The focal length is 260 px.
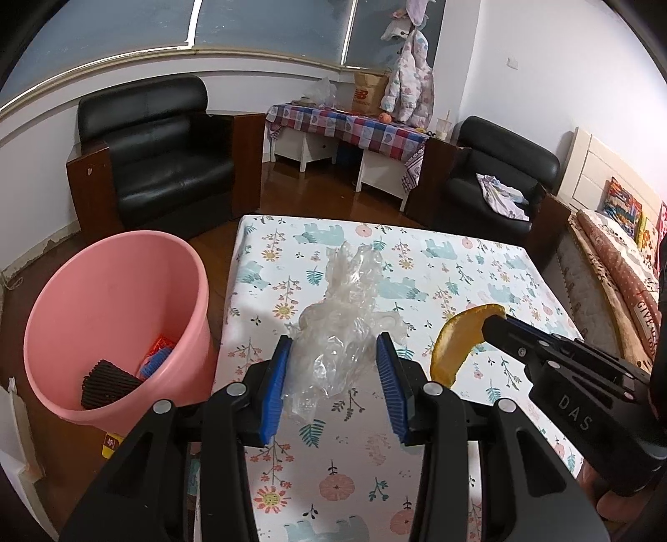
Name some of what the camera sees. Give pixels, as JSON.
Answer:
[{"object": "round pink plastic bin", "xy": [112, 321]}]

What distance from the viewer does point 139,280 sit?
25.6 centimetres

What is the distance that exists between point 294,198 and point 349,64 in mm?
1705

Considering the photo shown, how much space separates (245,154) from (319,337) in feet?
3.842

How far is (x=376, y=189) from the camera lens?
6.032 feet

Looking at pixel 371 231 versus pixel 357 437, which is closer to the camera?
pixel 357 437

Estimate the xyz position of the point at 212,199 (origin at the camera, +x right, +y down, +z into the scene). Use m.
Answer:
(-0.554, -0.339, 1.033)

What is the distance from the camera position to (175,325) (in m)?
0.293

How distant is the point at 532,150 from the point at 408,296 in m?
1.843

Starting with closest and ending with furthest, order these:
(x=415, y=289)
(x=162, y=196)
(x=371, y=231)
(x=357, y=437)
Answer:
(x=357, y=437), (x=415, y=289), (x=371, y=231), (x=162, y=196)

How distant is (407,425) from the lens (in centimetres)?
6.5

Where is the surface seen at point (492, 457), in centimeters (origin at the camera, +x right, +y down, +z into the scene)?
(4.6, 5.4, 5.0)

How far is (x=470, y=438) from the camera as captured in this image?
0.205 ft

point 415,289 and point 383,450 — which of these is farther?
point 415,289

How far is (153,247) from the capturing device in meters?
0.239

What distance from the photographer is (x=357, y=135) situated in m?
1.501

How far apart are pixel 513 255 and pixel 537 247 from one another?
1.025 metres

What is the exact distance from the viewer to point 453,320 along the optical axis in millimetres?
149
